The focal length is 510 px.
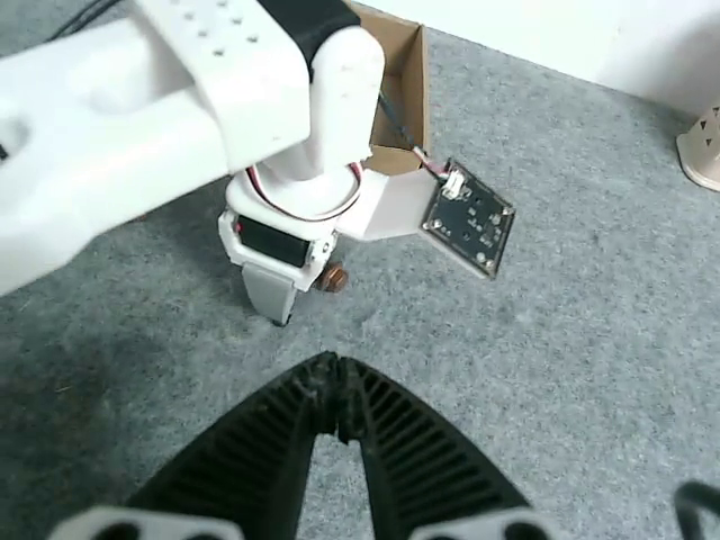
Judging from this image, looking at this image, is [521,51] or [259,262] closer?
[259,262]

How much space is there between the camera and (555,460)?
0.288 m

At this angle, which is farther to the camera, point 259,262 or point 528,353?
point 528,353

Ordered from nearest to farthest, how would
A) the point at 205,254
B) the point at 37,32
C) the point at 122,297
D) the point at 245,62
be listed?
the point at 245,62
the point at 122,297
the point at 205,254
the point at 37,32

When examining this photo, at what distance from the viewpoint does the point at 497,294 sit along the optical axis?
13.54 inches

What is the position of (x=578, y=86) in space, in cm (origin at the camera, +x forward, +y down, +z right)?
(52.1, -18.9, 21.0)

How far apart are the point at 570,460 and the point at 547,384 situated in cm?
4.5

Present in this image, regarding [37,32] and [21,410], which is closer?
[21,410]

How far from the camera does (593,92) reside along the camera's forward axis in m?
0.522

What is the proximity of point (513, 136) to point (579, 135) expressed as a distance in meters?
0.075

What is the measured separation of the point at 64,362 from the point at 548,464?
10.23 inches

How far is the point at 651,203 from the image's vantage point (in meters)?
0.447

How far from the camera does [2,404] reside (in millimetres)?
233

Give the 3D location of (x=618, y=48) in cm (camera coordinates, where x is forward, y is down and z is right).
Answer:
(50.6, -22.0, 24.3)

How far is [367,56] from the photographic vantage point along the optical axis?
14.4 cm

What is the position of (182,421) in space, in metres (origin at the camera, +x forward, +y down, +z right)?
(0.250, 0.074, -0.094)

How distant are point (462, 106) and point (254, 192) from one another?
311mm

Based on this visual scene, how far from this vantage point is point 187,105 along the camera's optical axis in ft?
0.402

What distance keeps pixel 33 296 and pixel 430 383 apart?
0.714 ft

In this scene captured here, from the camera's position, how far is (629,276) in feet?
1.275

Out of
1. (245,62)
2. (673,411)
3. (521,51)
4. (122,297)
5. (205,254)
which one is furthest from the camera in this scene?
(521,51)

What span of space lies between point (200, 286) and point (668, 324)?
326 mm

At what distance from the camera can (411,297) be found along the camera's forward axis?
1.059ft
